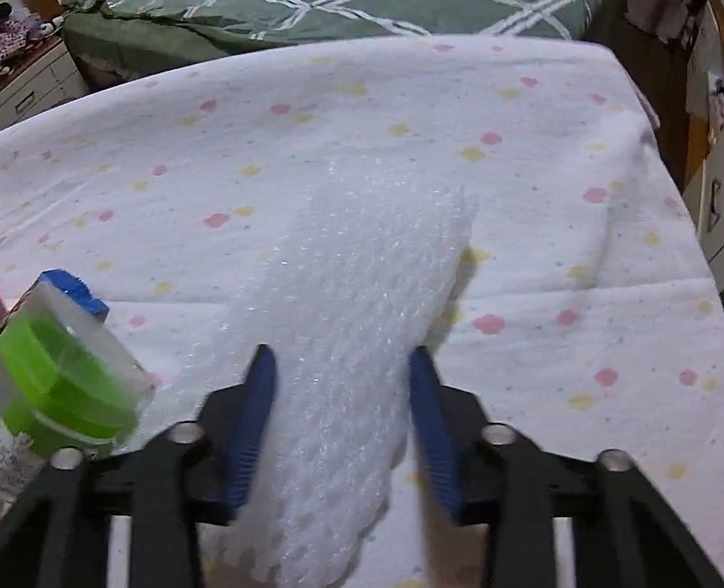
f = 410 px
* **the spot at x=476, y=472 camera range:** 73 millimetres
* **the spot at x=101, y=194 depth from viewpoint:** 188 millimetres
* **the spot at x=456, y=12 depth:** 596 millimetres
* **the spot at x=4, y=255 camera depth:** 177 millimetres
